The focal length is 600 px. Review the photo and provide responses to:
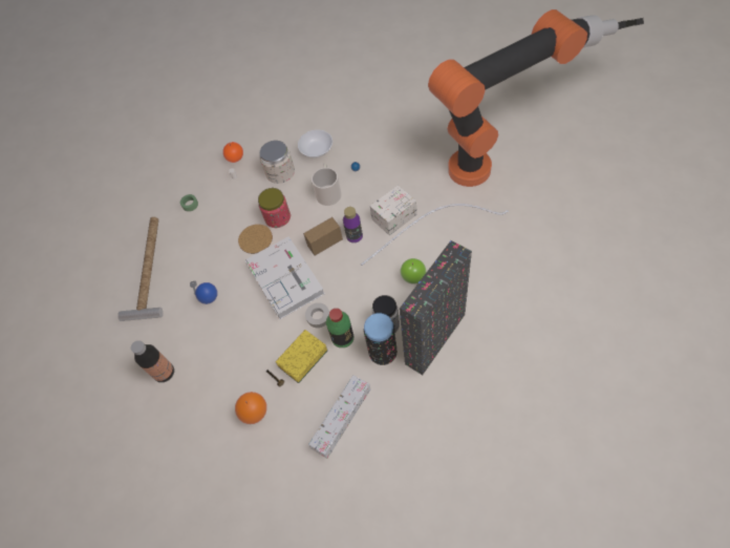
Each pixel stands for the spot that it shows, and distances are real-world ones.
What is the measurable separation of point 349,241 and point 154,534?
2.745ft

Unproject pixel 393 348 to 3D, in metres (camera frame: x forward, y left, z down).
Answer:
(1.369, -0.065, 0.169)

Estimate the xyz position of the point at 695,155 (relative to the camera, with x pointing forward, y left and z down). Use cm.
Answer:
(164.6, -88.9, -31.7)

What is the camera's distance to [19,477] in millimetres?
1365

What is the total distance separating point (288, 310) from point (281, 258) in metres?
0.149

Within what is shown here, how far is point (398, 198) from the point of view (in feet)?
5.213

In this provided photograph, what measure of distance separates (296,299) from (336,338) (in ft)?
0.543

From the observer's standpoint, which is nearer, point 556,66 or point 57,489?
point 57,489

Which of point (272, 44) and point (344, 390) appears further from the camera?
point (272, 44)

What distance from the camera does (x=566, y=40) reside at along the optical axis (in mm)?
1439

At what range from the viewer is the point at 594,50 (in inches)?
74.30

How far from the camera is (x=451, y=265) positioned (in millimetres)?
1208

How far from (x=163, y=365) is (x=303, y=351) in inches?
13.11

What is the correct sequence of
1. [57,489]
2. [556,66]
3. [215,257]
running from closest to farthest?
[57,489]
[215,257]
[556,66]

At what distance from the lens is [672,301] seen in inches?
56.57

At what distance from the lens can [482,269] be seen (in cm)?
153.0

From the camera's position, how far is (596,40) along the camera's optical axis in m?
1.520

